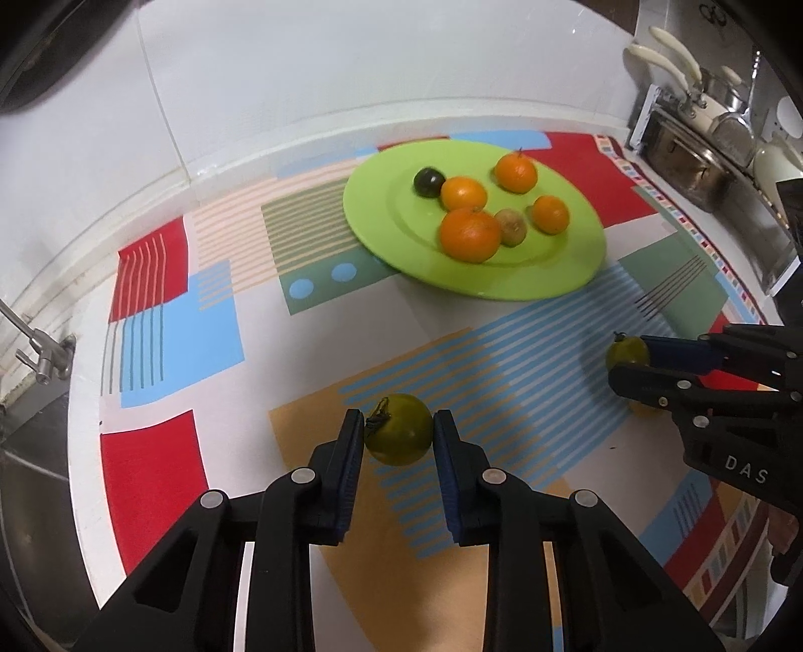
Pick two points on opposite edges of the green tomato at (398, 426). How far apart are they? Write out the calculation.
Actual span ≈ 2.8 cm
Edge pixels: (398, 393), (398, 465)
Span in the image = 465 − 393 = 72 px
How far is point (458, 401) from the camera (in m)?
0.157
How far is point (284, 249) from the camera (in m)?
0.215
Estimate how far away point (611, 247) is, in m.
0.223
